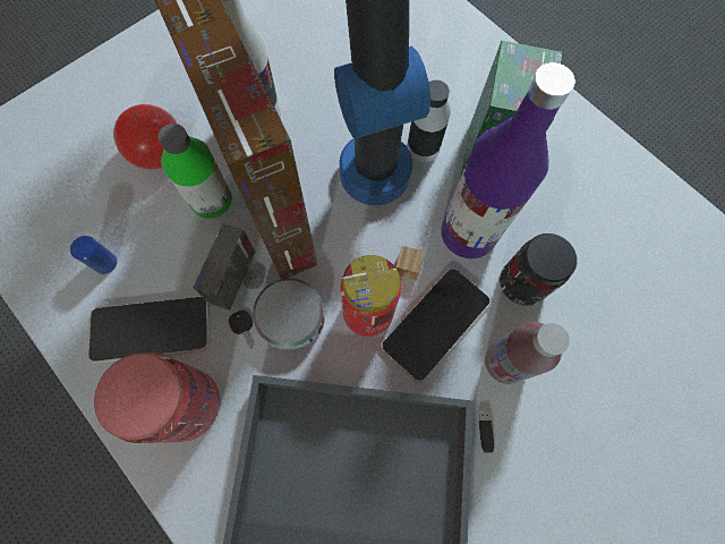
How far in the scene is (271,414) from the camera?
0.587 metres

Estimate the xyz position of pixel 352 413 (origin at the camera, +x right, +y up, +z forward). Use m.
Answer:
(-0.011, -0.167, 0.589)

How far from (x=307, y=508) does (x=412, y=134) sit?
1.554ft

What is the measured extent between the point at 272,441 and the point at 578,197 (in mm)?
512

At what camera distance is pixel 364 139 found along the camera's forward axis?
22.50 inches

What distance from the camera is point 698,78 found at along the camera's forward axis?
1541 mm

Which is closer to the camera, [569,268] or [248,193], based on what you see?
[248,193]

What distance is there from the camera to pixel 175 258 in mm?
649

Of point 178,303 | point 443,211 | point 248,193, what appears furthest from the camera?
point 443,211

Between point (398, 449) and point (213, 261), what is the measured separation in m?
0.304

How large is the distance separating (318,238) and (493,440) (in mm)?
329

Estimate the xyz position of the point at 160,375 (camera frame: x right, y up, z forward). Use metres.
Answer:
(-0.188, -0.096, 0.464)

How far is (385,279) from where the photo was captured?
0.504m

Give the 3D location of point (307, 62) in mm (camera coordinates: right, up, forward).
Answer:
(-83, 315, 750)

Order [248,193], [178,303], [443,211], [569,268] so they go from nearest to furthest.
[248,193]
[569,268]
[178,303]
[443,211]

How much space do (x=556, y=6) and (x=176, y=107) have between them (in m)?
1.421

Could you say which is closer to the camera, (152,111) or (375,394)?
(375,394)

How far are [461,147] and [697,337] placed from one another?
0.390 meters

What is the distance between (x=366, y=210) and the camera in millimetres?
675

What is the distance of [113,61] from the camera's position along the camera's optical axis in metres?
0.746

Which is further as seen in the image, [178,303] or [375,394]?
[178,303]

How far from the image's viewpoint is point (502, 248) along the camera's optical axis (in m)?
0.661

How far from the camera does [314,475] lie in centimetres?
56.7
